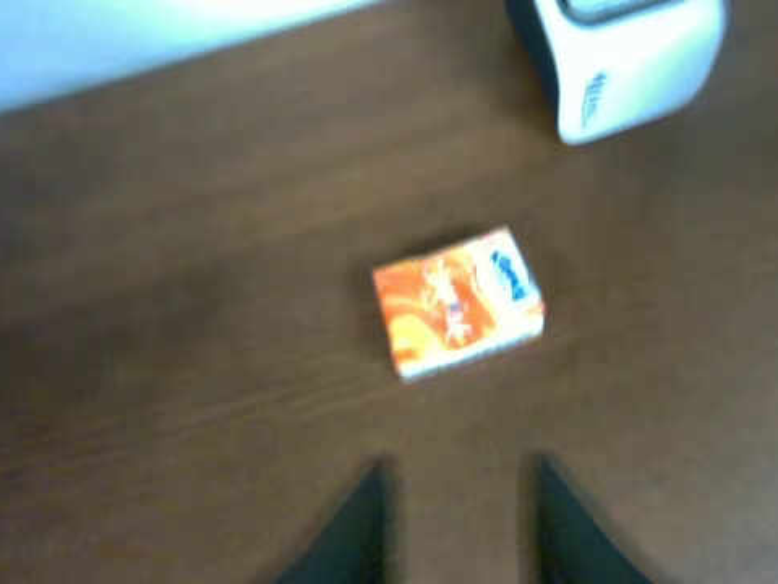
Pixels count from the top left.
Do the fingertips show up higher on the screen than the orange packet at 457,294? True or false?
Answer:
False
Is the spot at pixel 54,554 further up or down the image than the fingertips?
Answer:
Down
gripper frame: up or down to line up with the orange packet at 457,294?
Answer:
Down
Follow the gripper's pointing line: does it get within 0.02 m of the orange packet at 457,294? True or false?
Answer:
False
